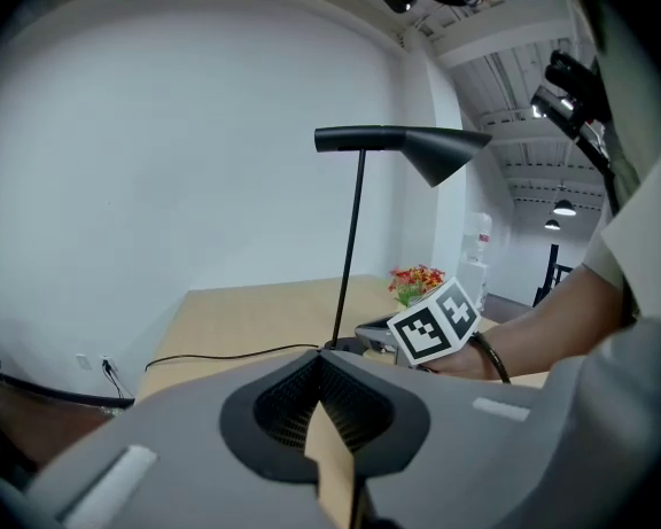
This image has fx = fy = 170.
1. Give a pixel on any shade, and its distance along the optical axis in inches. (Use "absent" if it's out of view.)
(409, 145), 9.1 in
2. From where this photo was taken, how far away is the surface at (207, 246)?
Looks like 22.9 in.
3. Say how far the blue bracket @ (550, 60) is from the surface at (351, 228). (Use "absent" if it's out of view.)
absent
